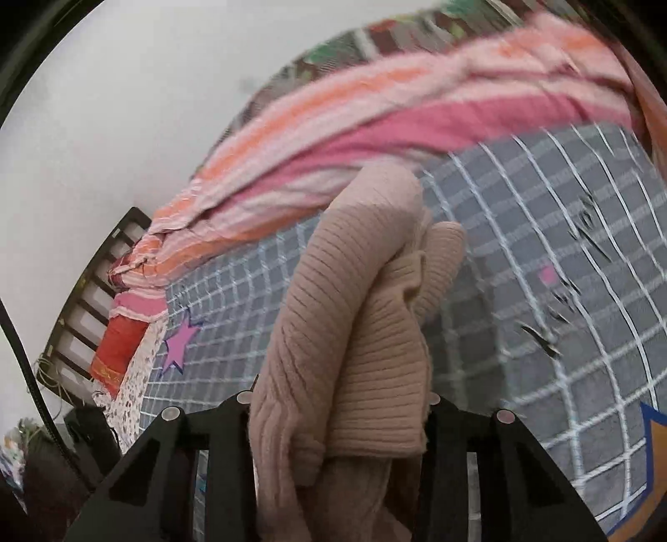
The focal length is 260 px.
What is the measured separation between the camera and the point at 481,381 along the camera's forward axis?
0.161 meters

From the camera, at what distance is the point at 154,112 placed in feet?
1.761

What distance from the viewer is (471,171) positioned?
0.839 ft

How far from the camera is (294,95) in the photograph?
1.115 feet

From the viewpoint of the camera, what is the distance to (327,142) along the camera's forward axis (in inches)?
12.61

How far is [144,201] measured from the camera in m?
0.903

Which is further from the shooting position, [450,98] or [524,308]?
[450,98]

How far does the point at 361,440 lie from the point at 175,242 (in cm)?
66.9

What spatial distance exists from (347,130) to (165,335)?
620 mm

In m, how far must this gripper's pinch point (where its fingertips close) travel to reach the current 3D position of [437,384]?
0.103

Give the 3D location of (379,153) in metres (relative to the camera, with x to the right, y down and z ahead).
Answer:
(0.055, -0.175, 0.309)

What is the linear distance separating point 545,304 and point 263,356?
12.77 inches

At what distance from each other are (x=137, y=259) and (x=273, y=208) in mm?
627

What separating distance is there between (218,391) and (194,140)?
2.448 ft

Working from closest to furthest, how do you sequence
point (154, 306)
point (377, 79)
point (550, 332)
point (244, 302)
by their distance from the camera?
point (550, 332), point (377, 79), point (244, 302), point (154, 306)

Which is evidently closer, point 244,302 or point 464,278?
point 464,278

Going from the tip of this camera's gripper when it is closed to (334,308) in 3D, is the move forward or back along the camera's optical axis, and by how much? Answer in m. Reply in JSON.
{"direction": "back", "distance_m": 0.050}

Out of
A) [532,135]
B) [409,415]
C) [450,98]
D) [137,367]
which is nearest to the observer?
[409,415]

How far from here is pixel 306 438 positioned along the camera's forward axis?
0.207 ft

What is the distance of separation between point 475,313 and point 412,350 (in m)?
0.156

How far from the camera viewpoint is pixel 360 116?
0.285 metres

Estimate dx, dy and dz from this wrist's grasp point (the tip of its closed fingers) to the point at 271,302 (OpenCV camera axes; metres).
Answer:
(-0.105, -0.009, 0.260)

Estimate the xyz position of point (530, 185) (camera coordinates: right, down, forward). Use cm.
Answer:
(21.1, -11.0, 21.1)

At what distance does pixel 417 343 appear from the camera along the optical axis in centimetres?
8.0

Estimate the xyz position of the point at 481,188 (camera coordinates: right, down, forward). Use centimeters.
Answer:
(16.5, -11.1, 25.0)

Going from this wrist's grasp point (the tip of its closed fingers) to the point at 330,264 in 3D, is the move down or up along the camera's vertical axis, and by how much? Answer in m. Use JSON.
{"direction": "up", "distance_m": 0.043}

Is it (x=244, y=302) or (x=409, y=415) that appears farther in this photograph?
(x=244, y=302)
